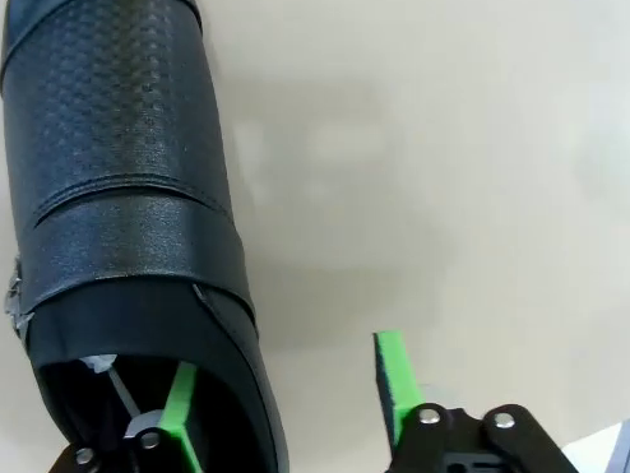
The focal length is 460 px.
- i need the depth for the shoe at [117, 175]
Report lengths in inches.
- ~4.4 in
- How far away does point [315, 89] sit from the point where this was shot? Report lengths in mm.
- ~189 mm
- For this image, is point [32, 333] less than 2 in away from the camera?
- no
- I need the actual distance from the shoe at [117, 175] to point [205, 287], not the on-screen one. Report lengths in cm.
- ~3.8 cm
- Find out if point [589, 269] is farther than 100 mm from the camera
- yes
